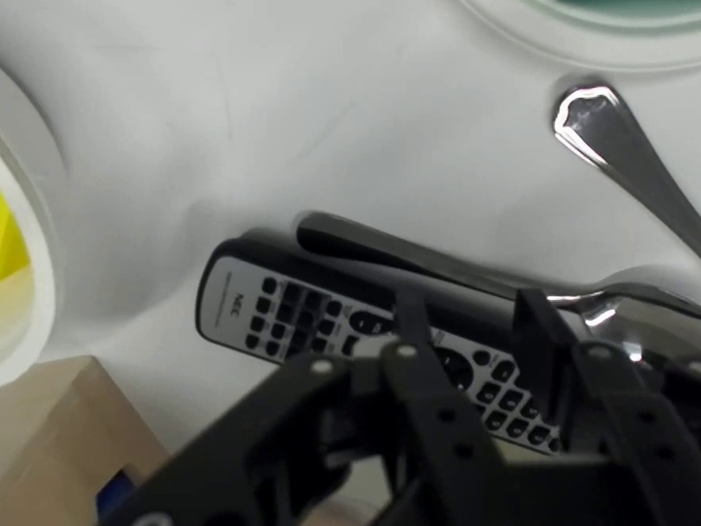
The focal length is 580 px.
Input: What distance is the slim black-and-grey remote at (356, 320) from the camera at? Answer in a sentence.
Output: The slim black-and-grey remote at (356, 320) sits about 20.8 cm away.
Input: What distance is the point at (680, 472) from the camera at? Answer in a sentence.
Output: The point at (680, 472) sits about 8.2 cm away.
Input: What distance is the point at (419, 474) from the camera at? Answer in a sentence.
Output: The point at (419, 474) sits about 8.9 cm away.
